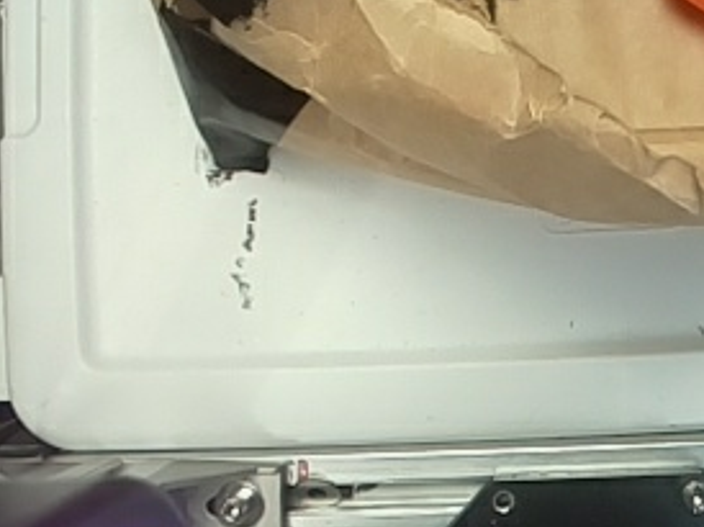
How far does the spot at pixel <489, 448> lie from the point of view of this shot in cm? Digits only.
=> 27.2
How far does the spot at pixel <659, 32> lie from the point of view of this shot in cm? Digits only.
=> 25.6
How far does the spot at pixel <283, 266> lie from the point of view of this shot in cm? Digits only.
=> 28.6
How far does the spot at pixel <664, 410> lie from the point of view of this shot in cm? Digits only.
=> 26.2
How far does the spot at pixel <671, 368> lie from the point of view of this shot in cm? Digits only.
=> 26.2
